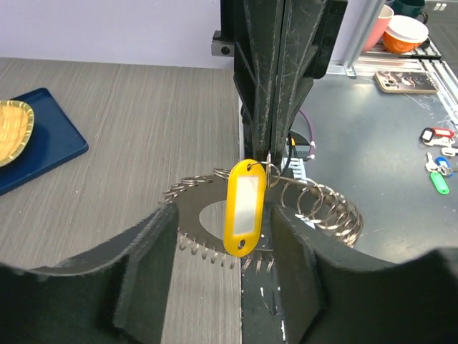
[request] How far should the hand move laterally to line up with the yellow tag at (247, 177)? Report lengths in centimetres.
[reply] right by 1.2 cm
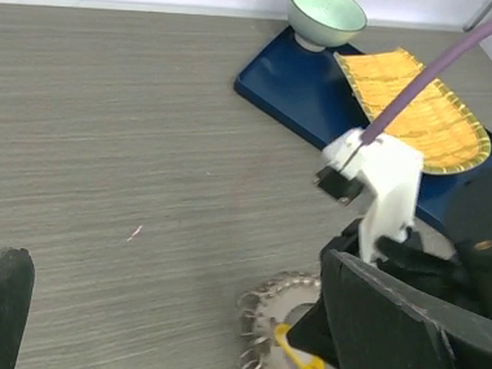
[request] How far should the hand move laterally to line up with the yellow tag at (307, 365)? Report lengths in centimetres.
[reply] right by 10.2 cm
